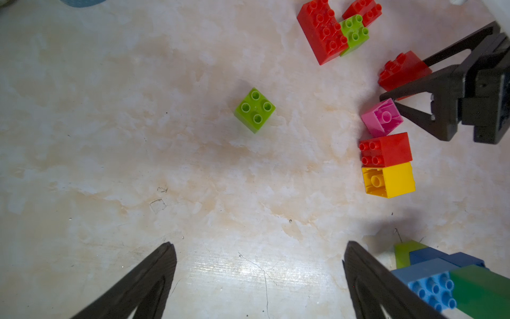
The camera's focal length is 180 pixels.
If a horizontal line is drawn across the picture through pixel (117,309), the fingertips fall above it.
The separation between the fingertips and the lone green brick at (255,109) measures 12.9 cm.
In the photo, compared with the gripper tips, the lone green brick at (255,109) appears higher.
